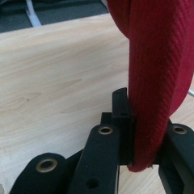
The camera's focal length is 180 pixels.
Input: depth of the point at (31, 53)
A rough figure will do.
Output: I'd say 35 centimeters.
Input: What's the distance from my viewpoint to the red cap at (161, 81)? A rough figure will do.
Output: That's 6 centimeters.
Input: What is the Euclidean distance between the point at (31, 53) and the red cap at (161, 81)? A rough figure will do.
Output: My estimate is 33 centimeters.
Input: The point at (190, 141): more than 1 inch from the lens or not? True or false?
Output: True.
